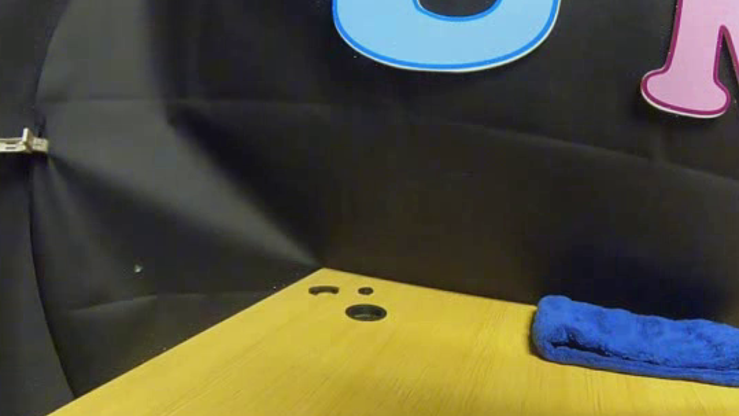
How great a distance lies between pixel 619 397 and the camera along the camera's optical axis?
347mm

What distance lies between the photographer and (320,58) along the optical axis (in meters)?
0.57

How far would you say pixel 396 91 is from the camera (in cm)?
55.0

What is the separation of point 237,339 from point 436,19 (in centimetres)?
48.4

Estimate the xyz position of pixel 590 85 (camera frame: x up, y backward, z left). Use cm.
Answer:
(17.4, -45.8, -25.2)

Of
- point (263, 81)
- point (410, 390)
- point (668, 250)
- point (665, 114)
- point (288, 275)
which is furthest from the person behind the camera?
point (288, 275)

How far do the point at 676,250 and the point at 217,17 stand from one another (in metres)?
0.77

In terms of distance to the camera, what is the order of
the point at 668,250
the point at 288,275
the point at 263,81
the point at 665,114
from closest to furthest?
the point at 665,114 < the point at 668,250 < the point at 263,81 < the point at 288,275

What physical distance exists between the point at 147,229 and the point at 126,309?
6.22 inches

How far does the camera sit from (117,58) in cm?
60.9

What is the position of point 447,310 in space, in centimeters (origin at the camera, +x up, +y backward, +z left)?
(-16.0, -57.9, -10.5)

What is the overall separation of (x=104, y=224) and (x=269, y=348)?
1.333ft

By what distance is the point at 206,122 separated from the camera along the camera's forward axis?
2.198 feet

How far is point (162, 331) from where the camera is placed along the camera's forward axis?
27.28 inches

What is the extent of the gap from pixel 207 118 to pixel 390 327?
1.516 feet

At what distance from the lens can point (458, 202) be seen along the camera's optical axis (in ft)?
1.89

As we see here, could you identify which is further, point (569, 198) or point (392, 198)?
point (392, 198)

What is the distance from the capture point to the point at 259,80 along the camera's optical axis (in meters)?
0.61

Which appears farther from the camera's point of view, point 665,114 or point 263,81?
point 263,81

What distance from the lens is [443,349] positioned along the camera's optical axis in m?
0.47

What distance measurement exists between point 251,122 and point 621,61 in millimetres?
517

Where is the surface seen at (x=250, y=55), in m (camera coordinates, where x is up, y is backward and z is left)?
(0.257, -0.606, 0.185)

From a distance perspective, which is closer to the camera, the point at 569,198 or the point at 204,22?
the point at 569,198
